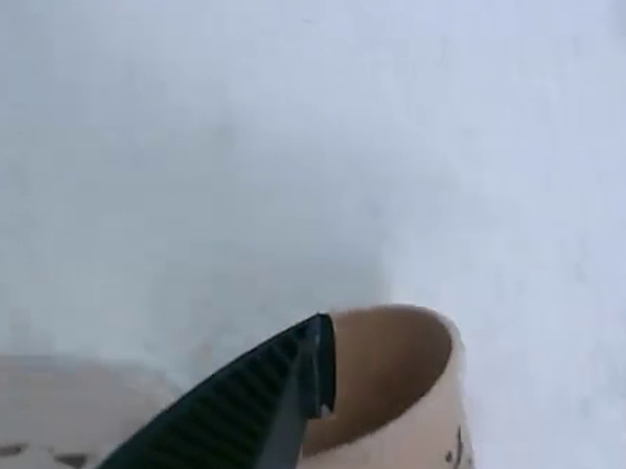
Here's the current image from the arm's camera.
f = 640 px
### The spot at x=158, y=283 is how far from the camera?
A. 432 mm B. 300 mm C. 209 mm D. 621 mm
C.

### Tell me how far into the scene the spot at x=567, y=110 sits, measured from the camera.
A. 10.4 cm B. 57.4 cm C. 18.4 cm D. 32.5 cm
C.

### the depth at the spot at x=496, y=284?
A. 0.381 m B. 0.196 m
B.

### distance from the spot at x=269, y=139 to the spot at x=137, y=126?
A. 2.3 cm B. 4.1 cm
B.

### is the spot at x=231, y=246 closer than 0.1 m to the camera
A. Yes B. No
B.

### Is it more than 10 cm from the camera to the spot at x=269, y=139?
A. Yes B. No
A.

